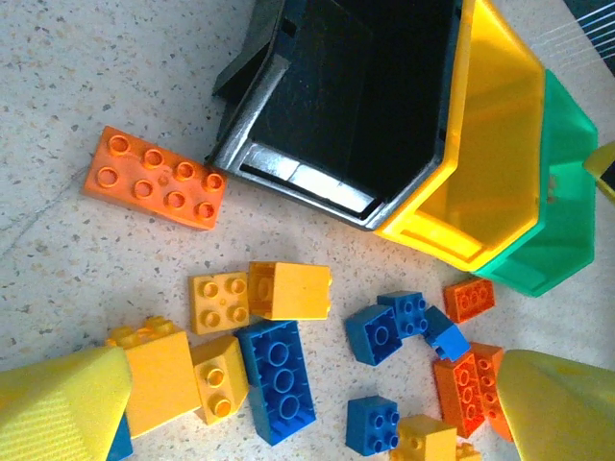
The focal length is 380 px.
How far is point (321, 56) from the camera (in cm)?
27.0
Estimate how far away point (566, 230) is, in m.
0.370
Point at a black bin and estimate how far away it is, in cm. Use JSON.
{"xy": [335, 86], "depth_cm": 27.6}
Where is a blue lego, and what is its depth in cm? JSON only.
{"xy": [279, 379], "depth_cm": 21.9}
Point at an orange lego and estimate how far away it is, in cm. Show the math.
Position in the image: (155, 178)
Edge pixels: (92, 158), (221, 201)
Size in the image = √((221 − 92)² + (201 − 158)²) = 136 px
Actual size ≈ 6.3 cm
Distance from the camera = focal length × actual size ÷ size in the image = 380 × 6.3 ÷ 136 = 17.6 cm
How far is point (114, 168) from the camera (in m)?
0.170
